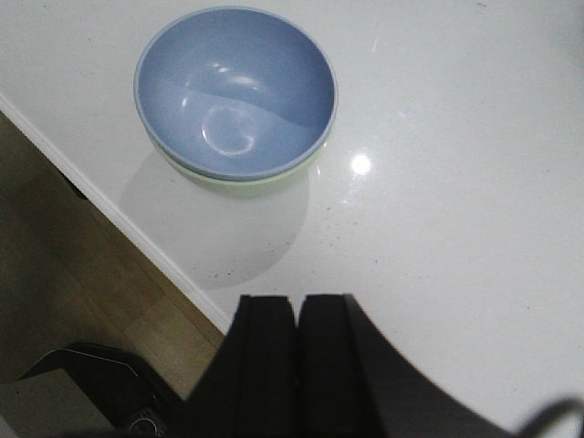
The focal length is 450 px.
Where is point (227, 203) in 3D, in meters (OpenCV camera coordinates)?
(-0.047, -0.003, 0.343)

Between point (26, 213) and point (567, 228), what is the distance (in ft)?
3.88

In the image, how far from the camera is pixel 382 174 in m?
0.36

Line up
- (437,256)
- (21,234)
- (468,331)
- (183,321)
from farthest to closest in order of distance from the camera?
1. (21,234)
2. (183,321)
3. (437,256)
4. (468,331)

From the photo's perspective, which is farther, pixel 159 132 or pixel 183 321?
pixel 183 321

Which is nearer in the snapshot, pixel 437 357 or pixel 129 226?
pixel 437 357

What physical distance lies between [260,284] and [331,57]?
22.4 centimetres

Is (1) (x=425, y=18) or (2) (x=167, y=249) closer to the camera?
(2) (x=167, y=249)

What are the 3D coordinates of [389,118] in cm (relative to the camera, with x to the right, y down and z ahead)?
(8.7, -7.8, 38.9)

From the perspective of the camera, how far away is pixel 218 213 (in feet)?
1.11

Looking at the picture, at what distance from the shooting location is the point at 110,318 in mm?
1040

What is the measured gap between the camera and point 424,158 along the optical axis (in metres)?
0.37

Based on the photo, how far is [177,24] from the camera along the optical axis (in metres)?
0.31

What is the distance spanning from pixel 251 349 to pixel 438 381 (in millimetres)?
246

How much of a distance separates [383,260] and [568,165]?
0.604 feet

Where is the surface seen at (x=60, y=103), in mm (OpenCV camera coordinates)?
(-189, -87, 375)

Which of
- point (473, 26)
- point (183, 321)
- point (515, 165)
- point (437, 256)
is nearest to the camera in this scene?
point (437, 256)

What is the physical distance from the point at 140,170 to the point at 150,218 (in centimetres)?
4.3

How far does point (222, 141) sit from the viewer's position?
353 millimetres

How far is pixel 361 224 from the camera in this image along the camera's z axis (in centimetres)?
34.2

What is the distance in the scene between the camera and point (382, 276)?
0.33 metres

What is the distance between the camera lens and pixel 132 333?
1.03 m

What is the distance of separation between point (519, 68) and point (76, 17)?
1.357ft
